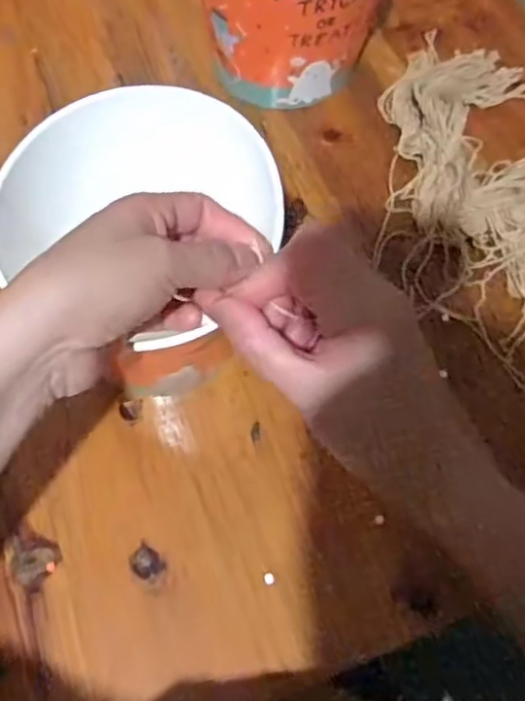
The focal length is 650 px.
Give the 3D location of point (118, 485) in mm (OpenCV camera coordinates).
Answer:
(-92, 82, 429)

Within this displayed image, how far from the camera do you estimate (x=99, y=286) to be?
24.2cm

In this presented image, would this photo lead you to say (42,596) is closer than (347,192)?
Yes

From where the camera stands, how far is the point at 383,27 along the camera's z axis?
0.58 m

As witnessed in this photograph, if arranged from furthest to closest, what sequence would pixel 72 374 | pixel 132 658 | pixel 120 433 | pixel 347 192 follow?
pixel 347 192 > pixel 120 433 > pixel 132 658 > pixel 72 374

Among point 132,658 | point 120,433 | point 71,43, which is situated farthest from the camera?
point 71,43

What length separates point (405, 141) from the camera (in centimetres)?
50.9

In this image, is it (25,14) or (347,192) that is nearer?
(347,192)

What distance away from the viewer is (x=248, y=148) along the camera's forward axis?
360 mm

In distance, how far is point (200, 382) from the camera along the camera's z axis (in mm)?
447

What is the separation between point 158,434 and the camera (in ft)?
1.44

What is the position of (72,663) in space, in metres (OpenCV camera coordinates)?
(-0.107, 0.169, 0.393)

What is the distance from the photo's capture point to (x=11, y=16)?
22.70 inches

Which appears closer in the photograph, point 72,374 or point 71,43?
point 72,374

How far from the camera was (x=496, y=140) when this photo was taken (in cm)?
53.4

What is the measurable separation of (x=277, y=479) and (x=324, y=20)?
0.32m

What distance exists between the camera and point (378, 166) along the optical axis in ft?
1.69

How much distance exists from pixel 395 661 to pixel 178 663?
11.8 centimetres

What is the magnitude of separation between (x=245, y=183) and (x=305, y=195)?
16.2 centimetres

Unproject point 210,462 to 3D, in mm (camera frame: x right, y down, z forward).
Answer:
(-35, 67, 433)

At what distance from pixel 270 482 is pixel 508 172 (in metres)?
0.28

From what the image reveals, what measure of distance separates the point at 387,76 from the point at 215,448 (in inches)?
13.86

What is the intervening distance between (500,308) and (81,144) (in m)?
0.30
